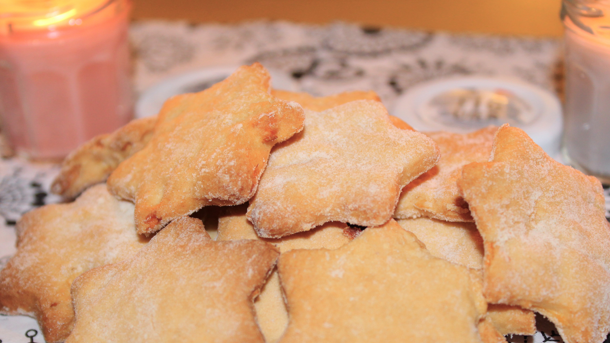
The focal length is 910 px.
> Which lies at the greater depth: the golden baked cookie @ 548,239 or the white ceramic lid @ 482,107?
white ceramic lid
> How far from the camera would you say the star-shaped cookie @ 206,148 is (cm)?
29.0
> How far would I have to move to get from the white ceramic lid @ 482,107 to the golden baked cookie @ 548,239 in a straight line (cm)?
16.0
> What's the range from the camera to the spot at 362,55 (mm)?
512
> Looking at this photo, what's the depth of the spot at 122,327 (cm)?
27.4
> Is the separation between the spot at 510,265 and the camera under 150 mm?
nope
